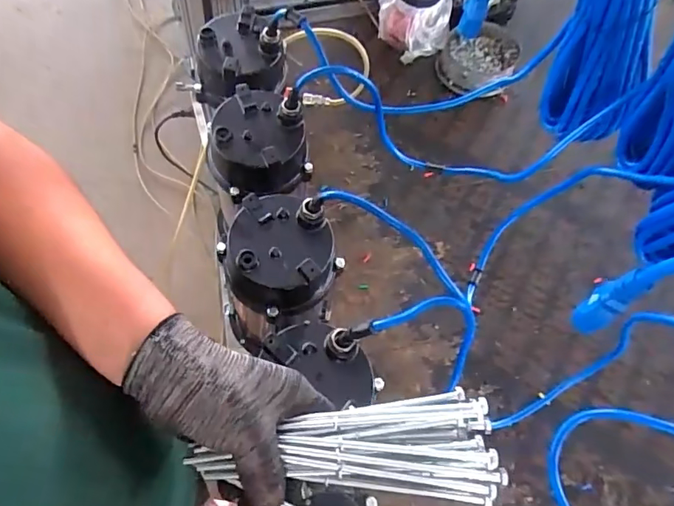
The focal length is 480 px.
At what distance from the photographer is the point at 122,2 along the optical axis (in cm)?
196.2

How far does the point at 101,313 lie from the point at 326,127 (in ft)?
2.120

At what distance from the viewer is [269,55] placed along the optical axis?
60.5 cm

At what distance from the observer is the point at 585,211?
2.808 ft

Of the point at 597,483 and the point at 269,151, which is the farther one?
the point at 597,483

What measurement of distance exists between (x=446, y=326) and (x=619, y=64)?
1.317 feet

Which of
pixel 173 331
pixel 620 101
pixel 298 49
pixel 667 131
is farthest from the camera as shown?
pixel 298 49

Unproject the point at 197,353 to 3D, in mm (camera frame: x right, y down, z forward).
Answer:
(-92, 66, 306)

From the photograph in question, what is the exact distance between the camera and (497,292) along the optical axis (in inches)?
30.38

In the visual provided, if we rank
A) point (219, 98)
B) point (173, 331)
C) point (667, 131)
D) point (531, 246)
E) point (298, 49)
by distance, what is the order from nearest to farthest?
point (173, 331) < point (667, 131) < point (219, 98) < point (531, 246) < point (298, 49)

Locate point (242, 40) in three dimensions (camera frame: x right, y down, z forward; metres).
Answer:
(-0.124, -0.277, 0.616)

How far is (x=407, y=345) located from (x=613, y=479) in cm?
30.4

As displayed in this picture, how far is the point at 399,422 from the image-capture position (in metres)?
0.332

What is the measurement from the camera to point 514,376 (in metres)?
0.721

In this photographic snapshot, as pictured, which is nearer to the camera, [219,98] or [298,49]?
[219,98]

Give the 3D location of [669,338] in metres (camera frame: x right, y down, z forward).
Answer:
(0.467, 0.121, 0.738)

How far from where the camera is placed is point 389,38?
0.925 m

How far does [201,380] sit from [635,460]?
64.3cm

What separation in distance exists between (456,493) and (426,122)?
2.350 feet

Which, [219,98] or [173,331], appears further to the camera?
[219,98]

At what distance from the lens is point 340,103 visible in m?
0.871

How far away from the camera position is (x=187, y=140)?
1.340 m

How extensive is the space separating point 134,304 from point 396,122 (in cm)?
68.4
